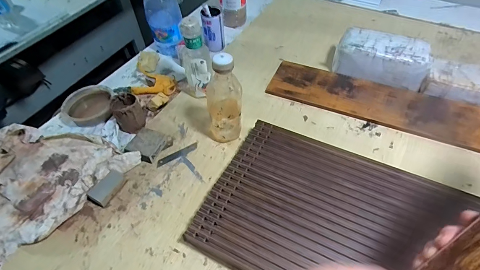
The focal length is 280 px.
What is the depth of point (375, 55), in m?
0.689
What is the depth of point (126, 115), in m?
0.651
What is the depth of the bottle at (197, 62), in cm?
67.9
